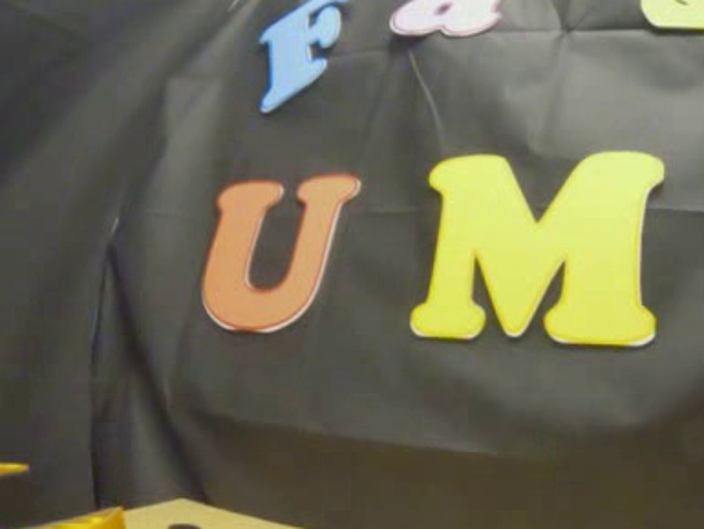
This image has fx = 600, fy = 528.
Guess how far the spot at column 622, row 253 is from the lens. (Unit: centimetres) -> 72.3 centimetres
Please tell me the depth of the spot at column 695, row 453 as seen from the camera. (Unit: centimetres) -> 58.6 centimetres
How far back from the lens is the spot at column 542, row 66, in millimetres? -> 937 millimetres
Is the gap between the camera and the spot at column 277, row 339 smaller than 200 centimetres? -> yes
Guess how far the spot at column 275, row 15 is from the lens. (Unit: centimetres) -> 146.6 centimetres
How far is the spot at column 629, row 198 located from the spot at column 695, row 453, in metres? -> 0.406 metres
